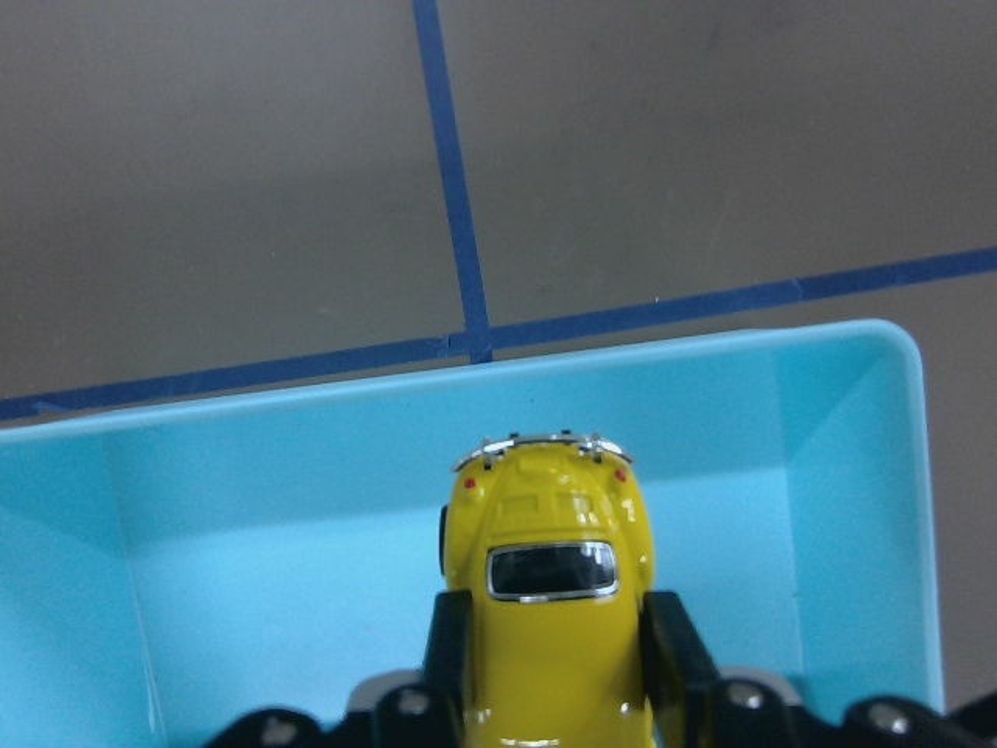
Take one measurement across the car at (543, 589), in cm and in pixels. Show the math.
Real size ≈ 4.5 cm
Edges: (447, 589), (650, 589)
Size in the image = 650 − 447 = 203 px
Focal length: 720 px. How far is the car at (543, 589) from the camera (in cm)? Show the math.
Depth = focal length × real size / size in the image = 720 × 4.5 / 203 = 16.0 cm
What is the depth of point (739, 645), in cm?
31.7
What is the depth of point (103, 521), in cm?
32.0
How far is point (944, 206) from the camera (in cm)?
29.3
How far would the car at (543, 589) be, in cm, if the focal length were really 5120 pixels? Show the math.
Depth = focal length × real size / size in the image = 5120 × 4.5 / 203 = 113.5 cm
